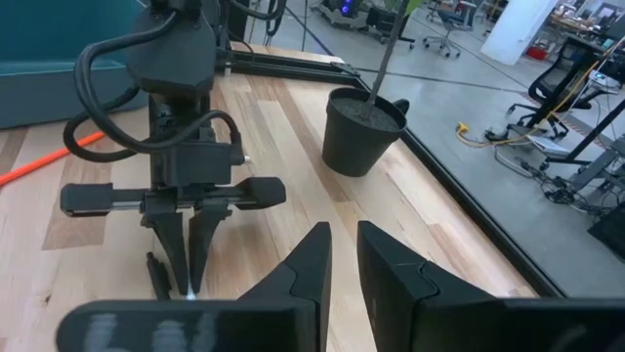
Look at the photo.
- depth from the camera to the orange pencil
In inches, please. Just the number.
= 13.6
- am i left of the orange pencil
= no
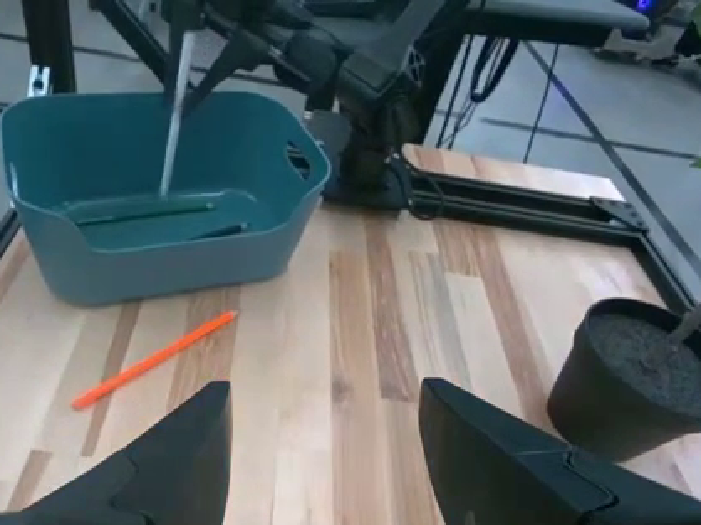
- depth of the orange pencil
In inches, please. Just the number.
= 19.4
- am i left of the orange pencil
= no
